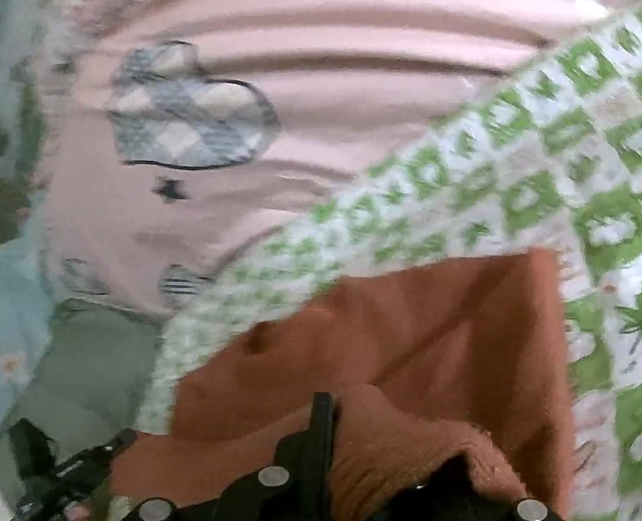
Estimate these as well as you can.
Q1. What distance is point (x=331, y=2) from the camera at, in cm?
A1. 27.5 cm

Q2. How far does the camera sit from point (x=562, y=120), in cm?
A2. 21.0 cm

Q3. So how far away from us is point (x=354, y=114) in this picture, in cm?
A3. 34.7 cm

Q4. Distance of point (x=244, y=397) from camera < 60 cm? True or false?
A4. True

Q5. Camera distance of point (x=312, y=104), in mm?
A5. 347 mm

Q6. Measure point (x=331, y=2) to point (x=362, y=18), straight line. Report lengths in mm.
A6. 30 mm

